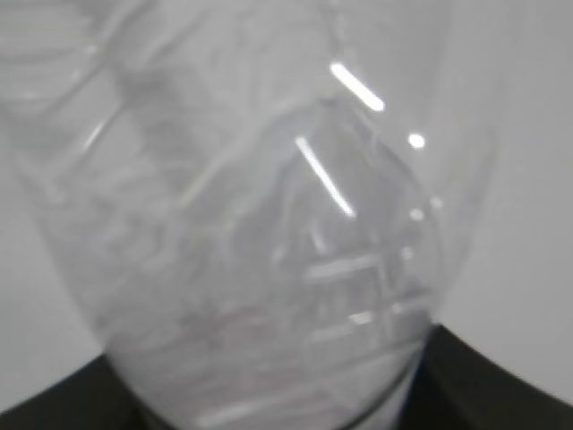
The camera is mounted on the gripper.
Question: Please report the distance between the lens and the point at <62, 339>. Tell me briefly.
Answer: Measured from the camera, the point at <62, 339> is 25.7 centimeters away.

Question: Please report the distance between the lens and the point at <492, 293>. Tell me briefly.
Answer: Measured from the camera, the point at <492, 293> is 32.0 centimeters away.

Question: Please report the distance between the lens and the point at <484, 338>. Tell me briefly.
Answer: Measured from the camera, the point at <484, 338> is 31.8 centimeters away.

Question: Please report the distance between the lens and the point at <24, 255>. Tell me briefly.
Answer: Measured from the camera, the point at <24, 255> is 24.5 centimeters away.

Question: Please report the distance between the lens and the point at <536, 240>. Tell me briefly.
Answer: Measured from the camera, the point at <536, 240> is 32.2 centimeters away.

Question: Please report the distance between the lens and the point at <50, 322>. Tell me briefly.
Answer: Measured from the camera, the point at <50, 322> is 25.2 centimeters away.

